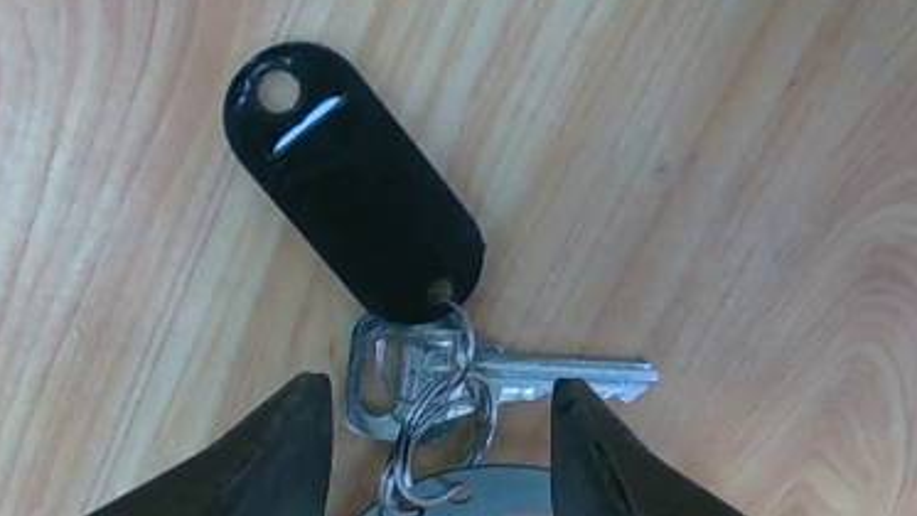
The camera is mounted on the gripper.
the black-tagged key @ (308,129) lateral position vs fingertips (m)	0.019 to the left
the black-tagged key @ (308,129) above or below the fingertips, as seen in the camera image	above
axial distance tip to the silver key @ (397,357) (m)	0.010
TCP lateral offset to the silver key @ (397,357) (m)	0.007 to the left
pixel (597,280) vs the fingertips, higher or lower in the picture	higher
